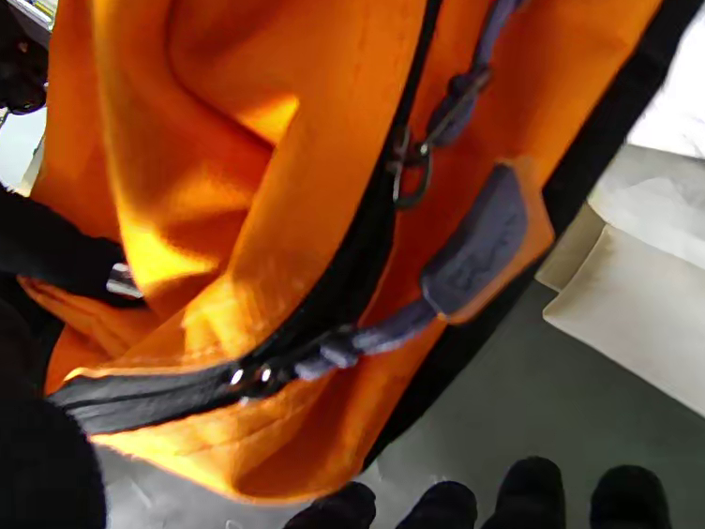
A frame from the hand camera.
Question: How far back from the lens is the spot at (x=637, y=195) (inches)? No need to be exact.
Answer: I'd say 25 in.

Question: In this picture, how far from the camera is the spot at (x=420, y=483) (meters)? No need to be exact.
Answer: It's 0.60 m away.

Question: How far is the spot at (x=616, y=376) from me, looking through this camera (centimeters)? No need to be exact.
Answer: Its depth is about 57 cm.

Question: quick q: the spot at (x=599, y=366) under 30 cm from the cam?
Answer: no

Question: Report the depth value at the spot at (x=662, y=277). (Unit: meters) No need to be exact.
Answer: Maybe 0.59 m.

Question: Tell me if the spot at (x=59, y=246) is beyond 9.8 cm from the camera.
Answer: yes

